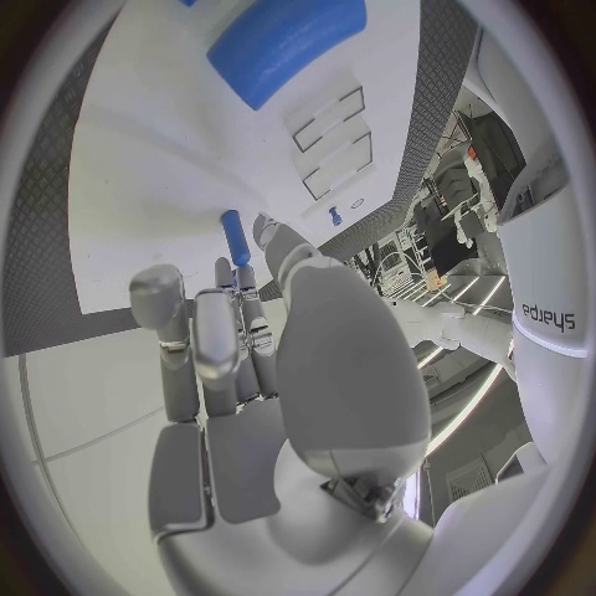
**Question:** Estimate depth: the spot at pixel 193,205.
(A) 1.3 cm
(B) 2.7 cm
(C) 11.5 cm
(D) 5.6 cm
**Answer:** (C)

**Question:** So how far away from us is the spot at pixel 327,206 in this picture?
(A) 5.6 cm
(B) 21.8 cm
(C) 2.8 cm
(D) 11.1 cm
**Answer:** (B)

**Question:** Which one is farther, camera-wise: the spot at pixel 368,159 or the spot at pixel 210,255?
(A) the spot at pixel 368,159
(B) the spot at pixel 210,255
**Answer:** (B)

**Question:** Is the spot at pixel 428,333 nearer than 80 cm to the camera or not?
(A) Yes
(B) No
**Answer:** (A)

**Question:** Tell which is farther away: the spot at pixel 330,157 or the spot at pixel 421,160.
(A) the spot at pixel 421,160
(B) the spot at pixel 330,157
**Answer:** (A)

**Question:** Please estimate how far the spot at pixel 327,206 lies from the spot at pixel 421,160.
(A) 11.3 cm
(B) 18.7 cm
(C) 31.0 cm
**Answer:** (B)

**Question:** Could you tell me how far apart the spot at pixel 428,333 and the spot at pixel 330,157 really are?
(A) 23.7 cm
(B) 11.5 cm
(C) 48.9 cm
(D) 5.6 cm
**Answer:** (C)

